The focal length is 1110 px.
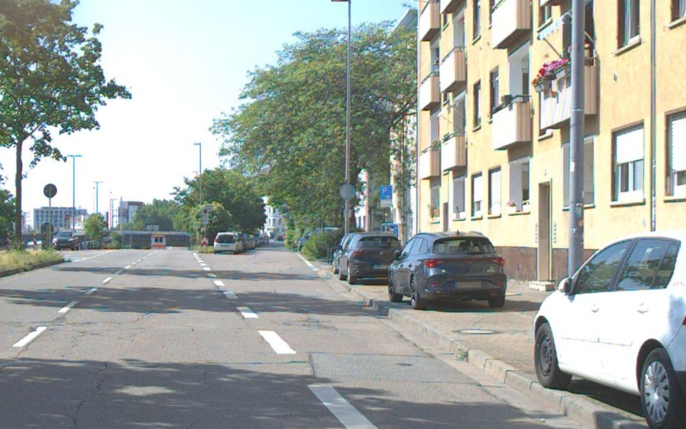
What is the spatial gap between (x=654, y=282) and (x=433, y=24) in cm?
3621

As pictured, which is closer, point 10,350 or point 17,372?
point 17,372

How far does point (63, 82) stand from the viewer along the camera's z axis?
40.5 meters

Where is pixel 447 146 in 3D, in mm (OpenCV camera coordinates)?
(3692, -2312, 39998)

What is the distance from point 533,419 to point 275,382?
2.89m

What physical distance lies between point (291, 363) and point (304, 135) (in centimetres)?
4673

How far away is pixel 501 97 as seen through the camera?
33.0 metres

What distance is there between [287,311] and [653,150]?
721 cm

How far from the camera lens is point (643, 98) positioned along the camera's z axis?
20784 millimetres

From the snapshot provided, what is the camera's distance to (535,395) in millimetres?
11412

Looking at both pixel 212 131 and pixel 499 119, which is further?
pixel 212 131

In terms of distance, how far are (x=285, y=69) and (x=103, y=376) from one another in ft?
180

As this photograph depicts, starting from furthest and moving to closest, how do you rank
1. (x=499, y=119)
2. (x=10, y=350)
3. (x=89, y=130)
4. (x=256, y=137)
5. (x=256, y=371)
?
(x=256, y=137)
(x=89, y=130)
(x=499, y=119)
(x=10, y=350)
(x=256, y=371)

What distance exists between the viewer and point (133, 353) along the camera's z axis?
13.5 m

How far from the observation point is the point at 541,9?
28.5m

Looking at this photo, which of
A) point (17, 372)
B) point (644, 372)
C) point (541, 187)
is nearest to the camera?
point (644, 372)

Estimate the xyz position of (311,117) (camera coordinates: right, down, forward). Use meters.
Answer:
(-1.74, -5.07, 60.77)

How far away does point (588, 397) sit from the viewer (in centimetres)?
1022

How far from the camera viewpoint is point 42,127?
45.3m

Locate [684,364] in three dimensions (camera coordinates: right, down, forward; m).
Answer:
(2.43, 1.02, 8.22)

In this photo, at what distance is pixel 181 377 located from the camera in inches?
451

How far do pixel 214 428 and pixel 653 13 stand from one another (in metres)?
14.4

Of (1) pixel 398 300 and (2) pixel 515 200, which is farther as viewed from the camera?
(2) pixel 515 200
